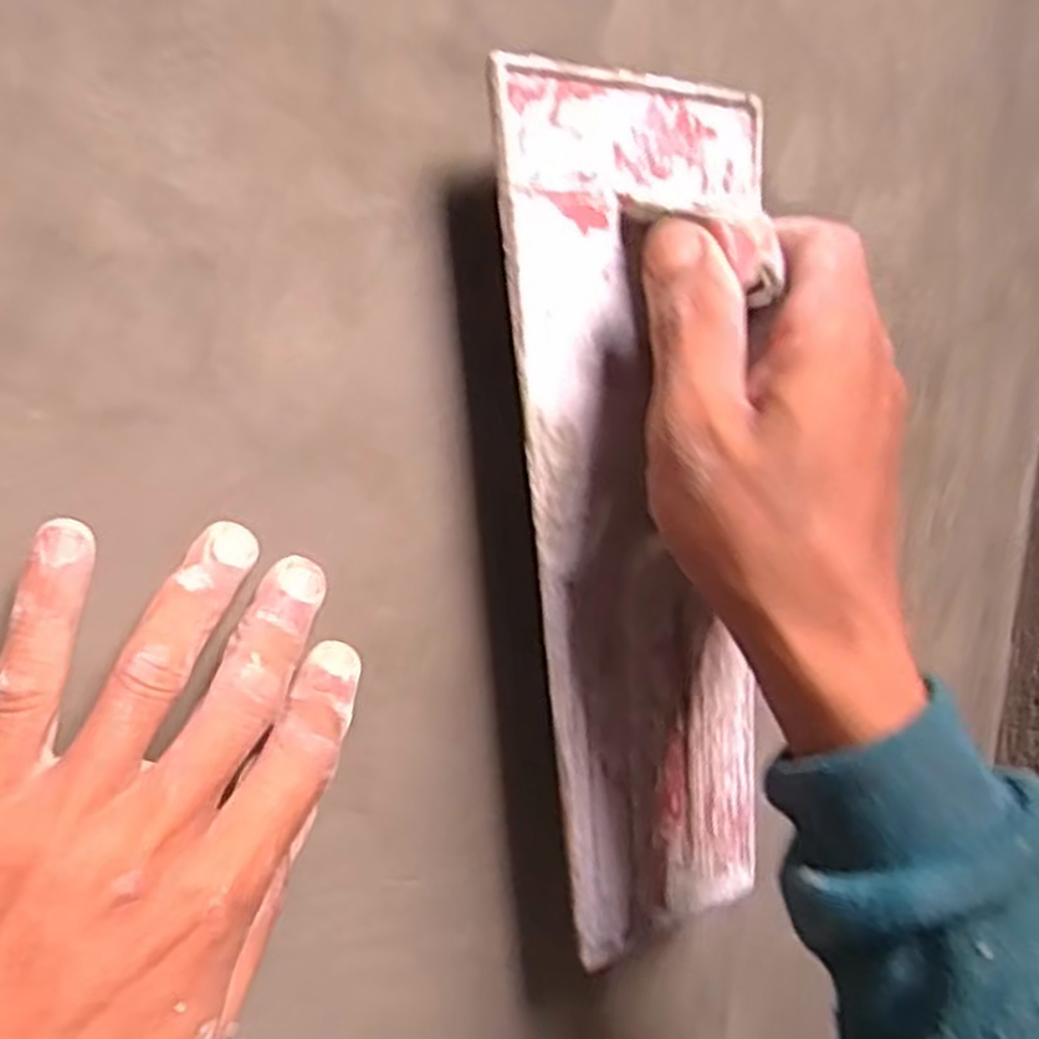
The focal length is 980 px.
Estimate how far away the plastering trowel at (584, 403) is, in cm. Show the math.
Endpoints: (623, 72), (707, 911)
Actual size ≈ 27.8 cm
Size in the image = √((707 - 623)² + (911 - 72)²) = 843 px
Distance from the camera = focal length · actual size / size in the image = 980 · 27.8 / 843 = 32.3 cm
